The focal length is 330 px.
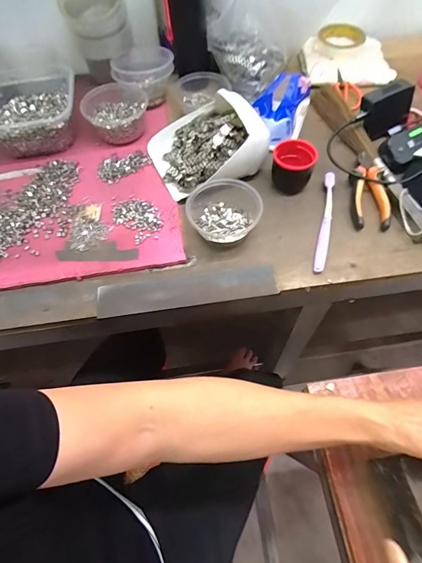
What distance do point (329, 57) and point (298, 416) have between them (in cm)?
71.6

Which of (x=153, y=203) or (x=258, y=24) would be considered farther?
(x=258, y=24)

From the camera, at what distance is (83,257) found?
1.601 feet

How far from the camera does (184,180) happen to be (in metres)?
0.534

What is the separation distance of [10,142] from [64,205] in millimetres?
154

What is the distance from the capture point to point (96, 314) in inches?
17.66

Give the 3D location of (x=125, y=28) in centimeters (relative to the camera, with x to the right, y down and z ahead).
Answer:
(-15.7, -46.7, 61.5)

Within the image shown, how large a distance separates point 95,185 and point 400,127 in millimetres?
509

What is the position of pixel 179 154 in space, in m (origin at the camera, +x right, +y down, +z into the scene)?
(-0.053, -0.211, 0.556)

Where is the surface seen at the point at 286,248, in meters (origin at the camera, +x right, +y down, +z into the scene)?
(0.112, -0.048, 0.497)

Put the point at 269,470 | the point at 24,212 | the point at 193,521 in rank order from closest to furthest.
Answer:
the point at 193,521 → the point at 24,212 → the point at 269,470

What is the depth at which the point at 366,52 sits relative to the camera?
682mm

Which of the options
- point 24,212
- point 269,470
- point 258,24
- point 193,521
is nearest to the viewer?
point 193,521

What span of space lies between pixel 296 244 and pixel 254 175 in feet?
0.483

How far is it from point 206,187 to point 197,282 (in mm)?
146

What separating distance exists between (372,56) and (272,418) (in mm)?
746

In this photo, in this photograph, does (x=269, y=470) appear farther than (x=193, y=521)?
Yes

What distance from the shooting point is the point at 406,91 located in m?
0.541

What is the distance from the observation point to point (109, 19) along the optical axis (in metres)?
0.546

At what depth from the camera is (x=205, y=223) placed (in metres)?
0.504

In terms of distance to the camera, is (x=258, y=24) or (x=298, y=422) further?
(x=258, y=24)

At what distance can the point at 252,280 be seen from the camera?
466 millimetres

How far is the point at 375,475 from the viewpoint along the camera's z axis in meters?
0.374
